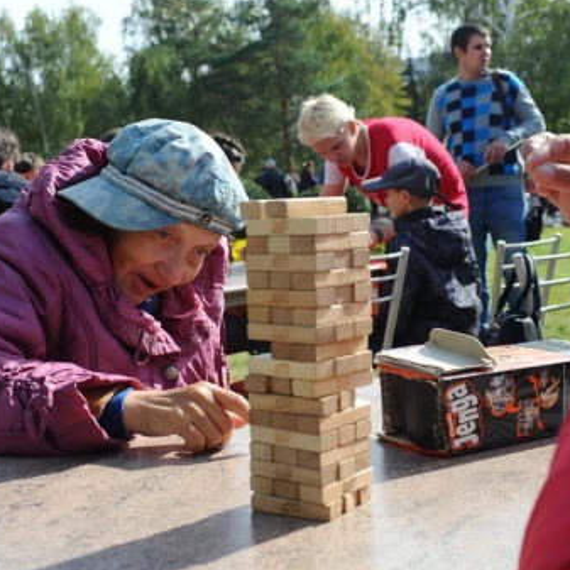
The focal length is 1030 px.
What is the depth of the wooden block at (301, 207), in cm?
125.1
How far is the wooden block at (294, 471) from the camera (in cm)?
126.5
